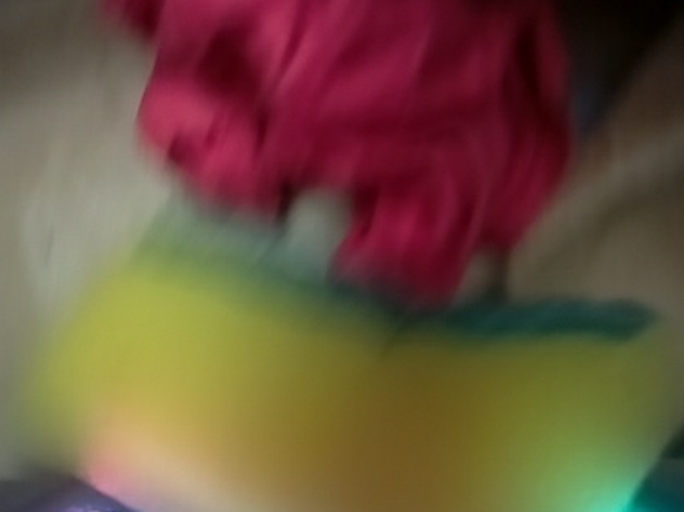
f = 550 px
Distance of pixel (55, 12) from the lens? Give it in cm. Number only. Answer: 8.0
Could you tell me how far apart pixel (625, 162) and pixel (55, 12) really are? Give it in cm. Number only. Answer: 8.5
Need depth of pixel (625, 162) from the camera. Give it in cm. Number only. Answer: 7.8
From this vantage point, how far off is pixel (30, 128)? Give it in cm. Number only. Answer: 8.0
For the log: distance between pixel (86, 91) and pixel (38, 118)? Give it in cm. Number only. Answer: 0.8
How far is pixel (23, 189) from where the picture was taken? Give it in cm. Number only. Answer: 8.0
